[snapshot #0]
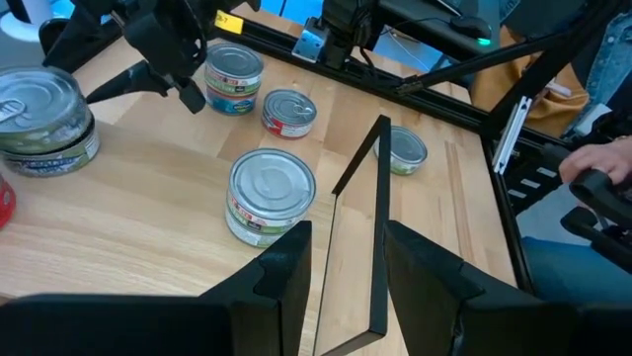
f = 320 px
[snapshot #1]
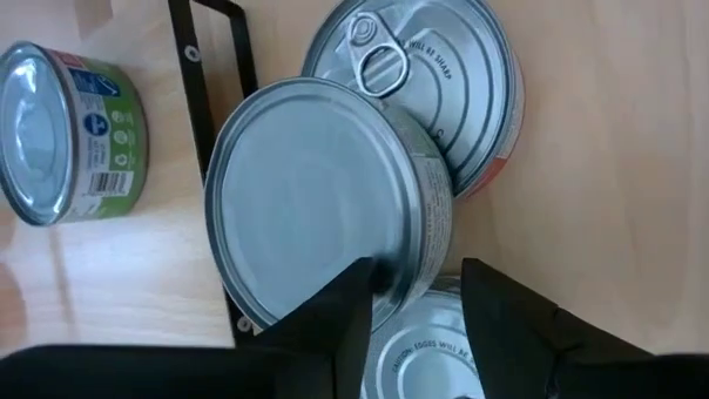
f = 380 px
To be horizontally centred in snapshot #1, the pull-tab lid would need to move right.
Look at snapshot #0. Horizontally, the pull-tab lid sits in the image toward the left.
